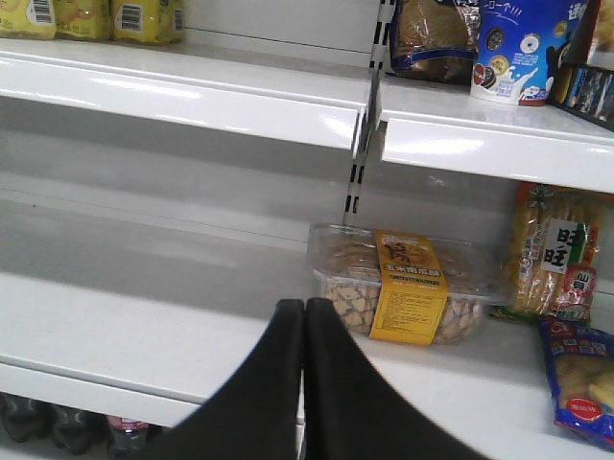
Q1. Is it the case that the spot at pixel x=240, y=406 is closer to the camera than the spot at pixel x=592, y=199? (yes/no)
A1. Yes

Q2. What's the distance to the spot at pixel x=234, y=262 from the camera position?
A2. 0.719 m

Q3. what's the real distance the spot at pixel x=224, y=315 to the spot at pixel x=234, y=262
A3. 0.140 m

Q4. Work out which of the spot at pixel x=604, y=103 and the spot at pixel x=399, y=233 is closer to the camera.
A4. The spot at pixel x=604, y=103

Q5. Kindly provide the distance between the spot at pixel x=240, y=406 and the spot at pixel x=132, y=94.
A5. 0.321 m

